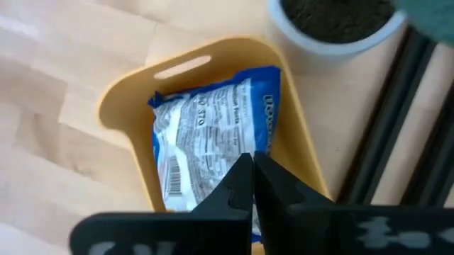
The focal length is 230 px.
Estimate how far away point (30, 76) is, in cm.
26.2
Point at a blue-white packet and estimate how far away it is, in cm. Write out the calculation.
Position in the image: (216, 117)
Opposite edges: (155, 156), (275, 125)
Size in the image = sqrt((275 - 155)^2 + (156 - 125)^2) = 124 px
Real size: about 9.2 cm
Depth = focal length * real size / size in the image = 230 * 9.2 / 124 = 17.1 cm
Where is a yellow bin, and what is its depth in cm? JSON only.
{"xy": [234, 54], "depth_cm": 16.6}
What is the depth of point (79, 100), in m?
0.255
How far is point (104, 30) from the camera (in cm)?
25.0
